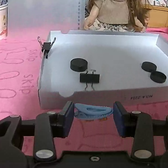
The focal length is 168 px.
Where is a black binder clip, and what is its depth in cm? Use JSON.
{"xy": [90, 78], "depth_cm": 28.4}
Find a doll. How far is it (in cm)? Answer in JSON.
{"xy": [115, 0], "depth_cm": 44.9}
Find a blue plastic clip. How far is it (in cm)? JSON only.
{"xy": [93, 111], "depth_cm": 15.8}
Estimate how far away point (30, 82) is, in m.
0.28
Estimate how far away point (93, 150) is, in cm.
18.2
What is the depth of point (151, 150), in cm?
6.1
